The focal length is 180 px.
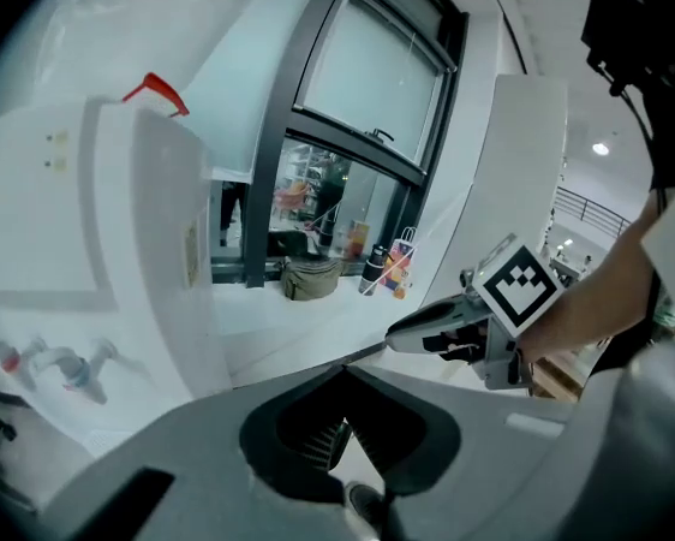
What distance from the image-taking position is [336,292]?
2.812 ft

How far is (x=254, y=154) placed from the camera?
0.56 meters

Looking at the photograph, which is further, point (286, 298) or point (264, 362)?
point (286, 298)

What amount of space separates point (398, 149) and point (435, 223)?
47.7 cm

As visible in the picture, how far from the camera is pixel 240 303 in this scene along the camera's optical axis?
0.61 m

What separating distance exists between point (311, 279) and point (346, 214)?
1.892 ft

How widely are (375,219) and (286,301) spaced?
2.830ft

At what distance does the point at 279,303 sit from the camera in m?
0.67

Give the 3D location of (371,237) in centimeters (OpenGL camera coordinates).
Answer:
(24.9, 24.3, -130.4)

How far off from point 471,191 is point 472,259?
376mm

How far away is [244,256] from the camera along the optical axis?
0.67m

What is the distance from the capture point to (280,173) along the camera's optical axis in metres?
0.76

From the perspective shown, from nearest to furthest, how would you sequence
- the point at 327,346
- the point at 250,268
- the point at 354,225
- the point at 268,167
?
the point at 268,167
the point at 250,268
the point at 327,346
the point at 354,225

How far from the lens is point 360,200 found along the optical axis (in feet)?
3.56

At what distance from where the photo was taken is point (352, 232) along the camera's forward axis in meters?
1.19

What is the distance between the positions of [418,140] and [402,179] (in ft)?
0.90

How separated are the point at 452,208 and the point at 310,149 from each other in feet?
2.69

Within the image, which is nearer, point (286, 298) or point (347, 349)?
point (286, 298)

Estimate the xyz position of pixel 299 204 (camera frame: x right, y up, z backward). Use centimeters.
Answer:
(-19.3, 33.4, -89.6)

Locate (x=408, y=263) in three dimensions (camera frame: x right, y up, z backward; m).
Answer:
(0.380, 0.037, -0.927)

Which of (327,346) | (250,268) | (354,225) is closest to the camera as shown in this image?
(250,268)

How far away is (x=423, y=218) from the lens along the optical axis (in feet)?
3.54

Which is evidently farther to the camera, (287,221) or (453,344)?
(287,221)
